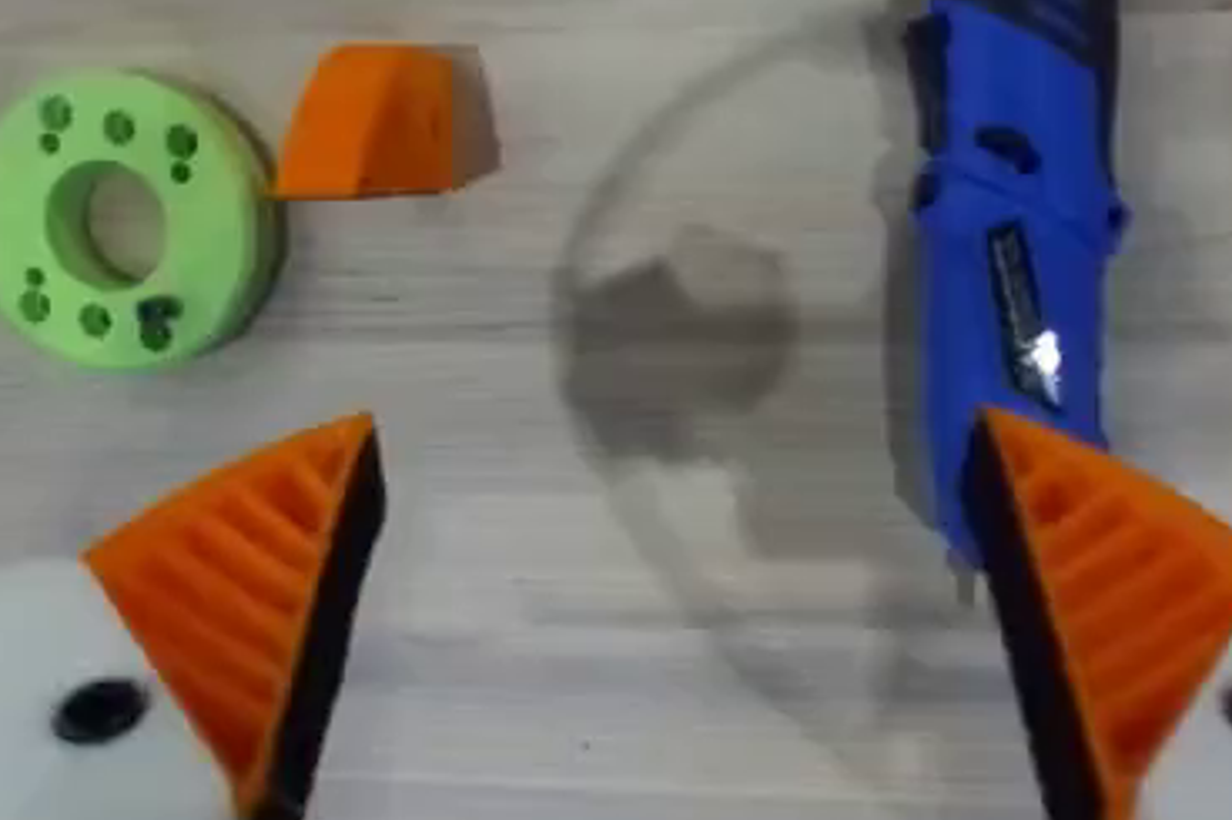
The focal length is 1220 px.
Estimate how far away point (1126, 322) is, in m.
0.353
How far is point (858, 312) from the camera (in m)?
0.360
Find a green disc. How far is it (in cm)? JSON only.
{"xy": [108, 118], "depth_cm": 35.5}
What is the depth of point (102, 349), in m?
0.365
